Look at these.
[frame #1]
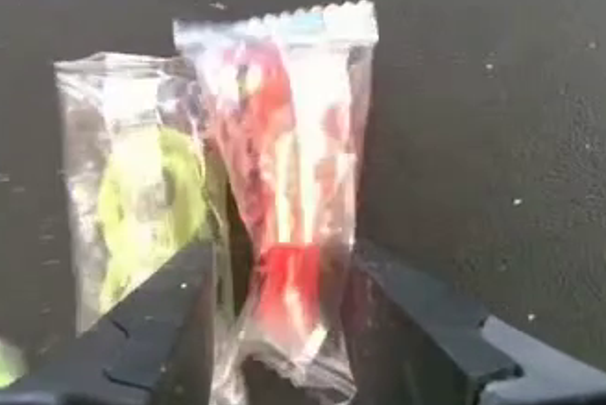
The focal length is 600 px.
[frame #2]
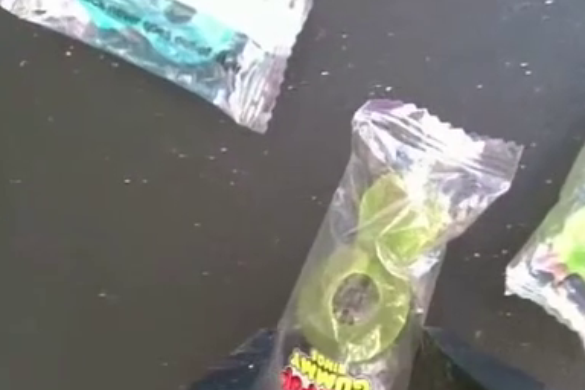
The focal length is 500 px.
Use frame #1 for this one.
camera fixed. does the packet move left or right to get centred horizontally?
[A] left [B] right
[B]

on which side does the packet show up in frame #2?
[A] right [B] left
[A]

